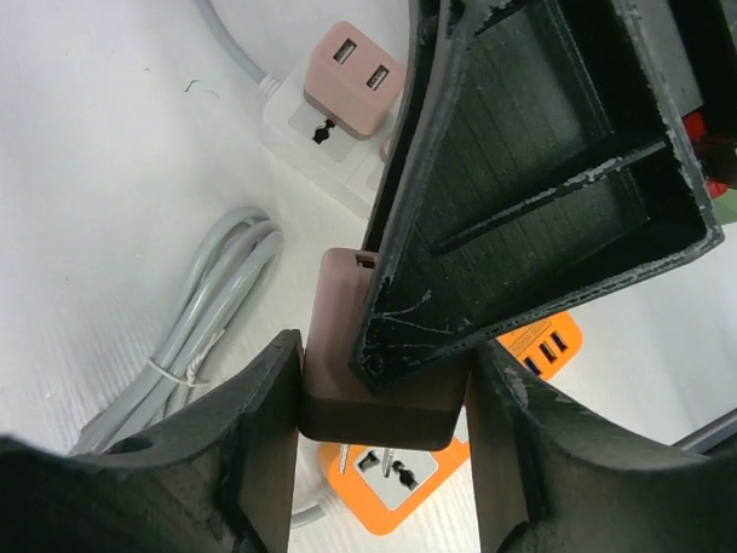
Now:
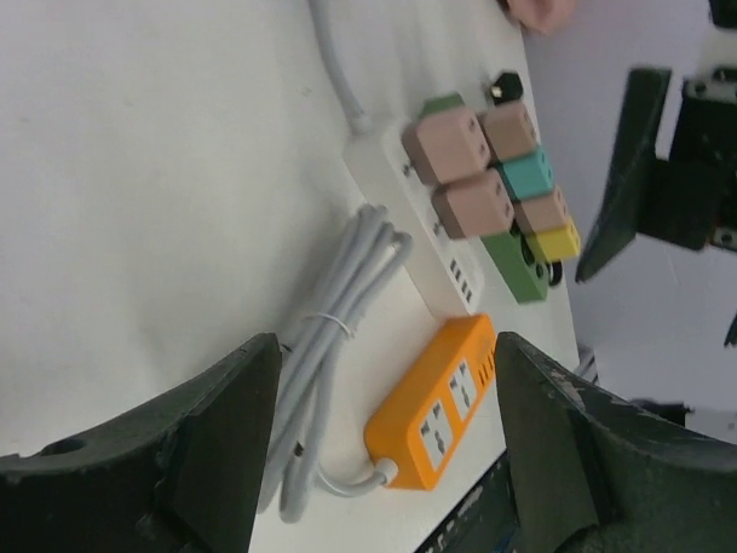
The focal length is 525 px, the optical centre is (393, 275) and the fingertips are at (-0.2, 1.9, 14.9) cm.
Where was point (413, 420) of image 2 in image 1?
[340, 452]
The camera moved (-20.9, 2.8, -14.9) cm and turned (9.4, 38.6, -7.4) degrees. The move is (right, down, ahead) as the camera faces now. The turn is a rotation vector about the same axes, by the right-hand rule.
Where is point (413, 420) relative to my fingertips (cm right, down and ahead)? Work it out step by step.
Match in image 1: (340, 452)
Lens distortion: small
Without the rotation = (340, 452) rotated by (-9.4, -38.6, 7.4) degrees = (-203, 619)
Shift in x = -203 - 413 = -616 px
Pixels from centre = -203 - 393 = -596 px
Depth = (focal length · move right - pixels from centre · move ahead) / shift = (525 · (-20.9) - (-596) · (-14.9)) / (-616) = (-10972.5 - 8880.4) / (-616) = -19852.9 / (-616) = 32.2 cm
Right of the camera = (x - centre x) · depth / focal length = (413 - 393) · 32.2 / 525 = 1.2 cm
Down from the camera = (y - centre y) · depth / focal length = (420 - 275) · 32.2 / 525 = 8.9 cm
From the fingertips = (right, down, depth) - fingertips = (1.2, 8.9, 32.2) - (-0.2, 1.9, 14.9) = (1.4, 7.0, 17.3) cm
If I closed now, would that point be between the fingertips? no
